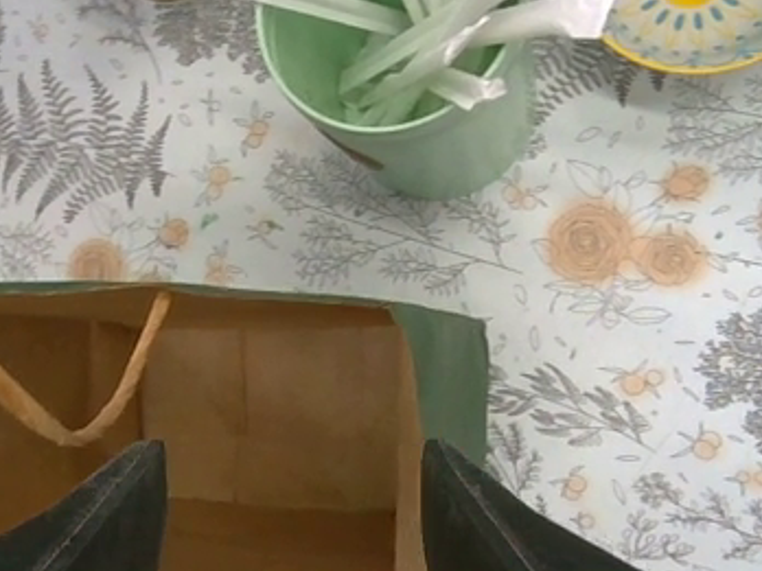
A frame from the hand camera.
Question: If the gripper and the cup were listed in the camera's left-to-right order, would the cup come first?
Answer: no

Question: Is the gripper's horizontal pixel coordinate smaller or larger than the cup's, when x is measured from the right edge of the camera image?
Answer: larger

